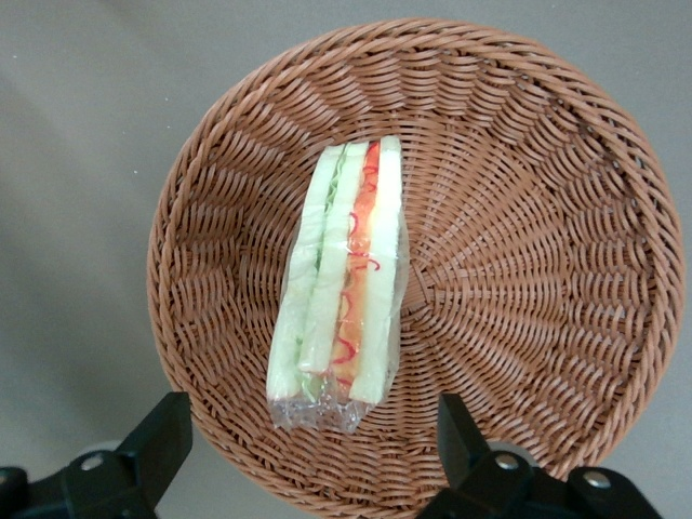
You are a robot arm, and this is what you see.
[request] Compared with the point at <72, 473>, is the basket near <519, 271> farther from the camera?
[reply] Yes
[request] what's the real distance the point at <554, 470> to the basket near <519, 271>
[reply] 0.117 m
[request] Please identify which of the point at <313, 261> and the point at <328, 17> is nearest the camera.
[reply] The point at <313, 261>
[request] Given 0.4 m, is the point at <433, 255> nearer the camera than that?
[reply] Yes
